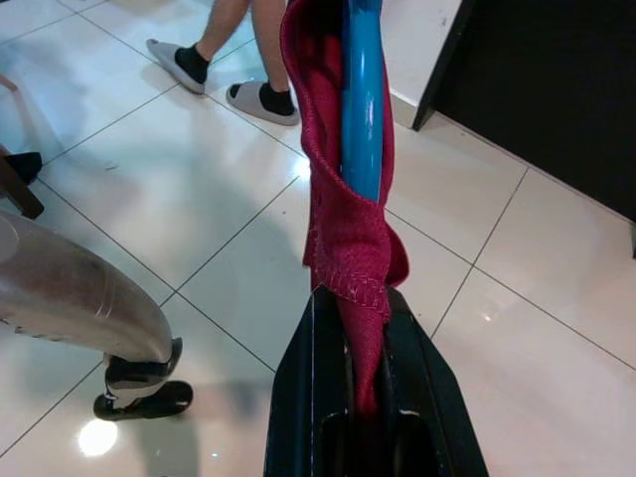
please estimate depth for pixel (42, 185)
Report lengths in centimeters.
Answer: In camera coordinates, pixel (42, 185) has a depth of 106.7 centimeters.
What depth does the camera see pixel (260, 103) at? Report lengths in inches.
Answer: The camera is separated from pixel (260, 103) by 49.0 inches.
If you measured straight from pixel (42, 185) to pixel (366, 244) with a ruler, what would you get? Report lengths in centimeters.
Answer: Straight-line distance, pixel (42, 185) to pixel (366, 244): 124.4 centimeters.
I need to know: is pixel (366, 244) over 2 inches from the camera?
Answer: Yes.
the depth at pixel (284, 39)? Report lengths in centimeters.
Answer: From the lens, pixel (284, 39) is about 10.6 centimeters away.
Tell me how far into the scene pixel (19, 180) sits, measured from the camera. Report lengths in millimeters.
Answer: Pixel (19, 180) sits 947 millimeters from the camera.
